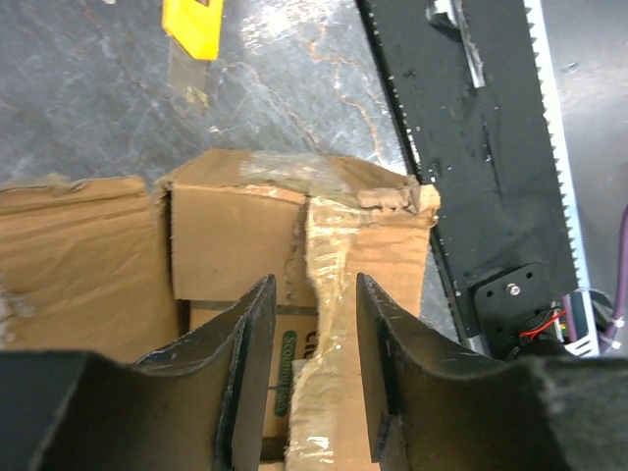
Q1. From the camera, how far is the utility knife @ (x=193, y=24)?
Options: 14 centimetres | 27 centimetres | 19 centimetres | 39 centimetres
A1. 14 centimetres

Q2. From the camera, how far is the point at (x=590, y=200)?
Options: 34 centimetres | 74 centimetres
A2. 34 centimetres

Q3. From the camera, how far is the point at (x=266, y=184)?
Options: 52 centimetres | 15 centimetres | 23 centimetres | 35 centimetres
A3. 15 centimetres

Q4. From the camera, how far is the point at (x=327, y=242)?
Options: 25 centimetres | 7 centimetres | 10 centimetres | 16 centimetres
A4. 16 centimetres

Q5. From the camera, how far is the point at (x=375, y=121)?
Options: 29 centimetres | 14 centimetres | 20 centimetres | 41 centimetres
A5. 29 centimetres

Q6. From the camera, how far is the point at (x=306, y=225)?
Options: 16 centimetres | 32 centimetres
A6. 16 centimetres

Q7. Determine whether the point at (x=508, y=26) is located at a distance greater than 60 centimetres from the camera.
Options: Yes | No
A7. No

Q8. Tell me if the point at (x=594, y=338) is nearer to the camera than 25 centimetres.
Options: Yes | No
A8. No

